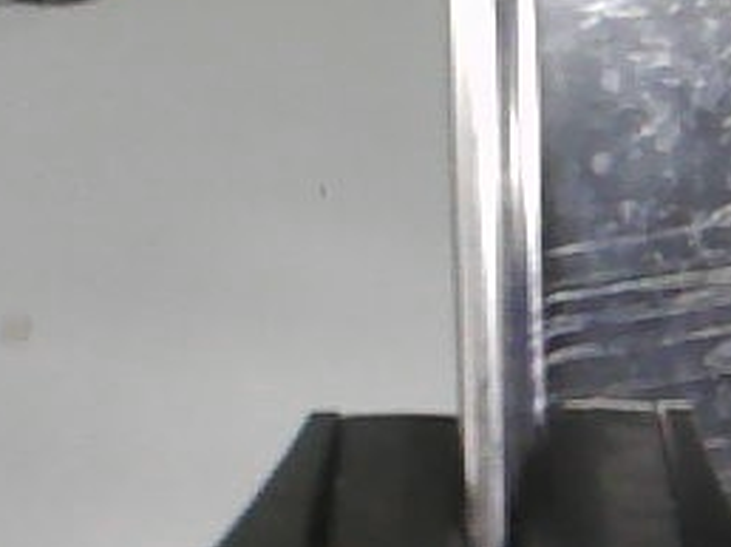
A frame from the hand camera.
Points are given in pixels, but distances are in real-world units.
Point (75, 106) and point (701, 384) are 50.9 inches apart.
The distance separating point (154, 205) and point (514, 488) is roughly 50.5 inches.
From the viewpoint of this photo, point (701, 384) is 5.7 inches away.
